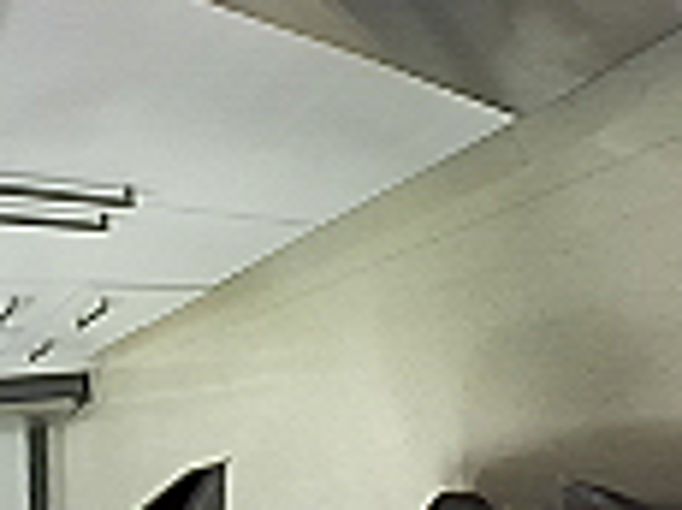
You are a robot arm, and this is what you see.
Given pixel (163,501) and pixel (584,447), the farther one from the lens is pixel (584,447).
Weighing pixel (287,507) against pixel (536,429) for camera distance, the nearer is pixel (536,429).
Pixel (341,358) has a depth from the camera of 1.2 meters.
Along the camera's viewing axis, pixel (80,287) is 1.3 meters out.
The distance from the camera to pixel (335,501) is 1.2 meters.
